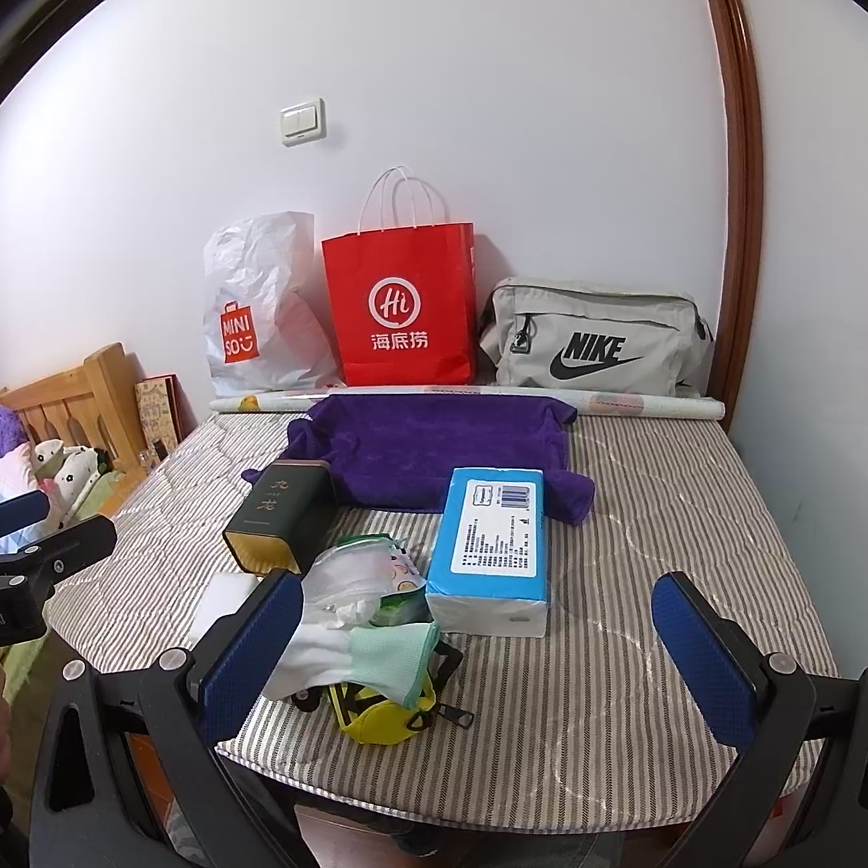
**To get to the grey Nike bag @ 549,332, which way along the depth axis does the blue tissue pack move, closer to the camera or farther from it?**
Farther.

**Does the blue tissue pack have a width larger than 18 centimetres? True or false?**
False.

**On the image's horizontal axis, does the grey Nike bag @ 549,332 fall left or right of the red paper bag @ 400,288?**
Right.

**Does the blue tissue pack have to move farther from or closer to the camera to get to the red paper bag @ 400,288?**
Farther.

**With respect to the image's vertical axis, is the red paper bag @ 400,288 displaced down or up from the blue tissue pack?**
Up.

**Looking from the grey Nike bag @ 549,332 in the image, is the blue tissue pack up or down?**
Down.

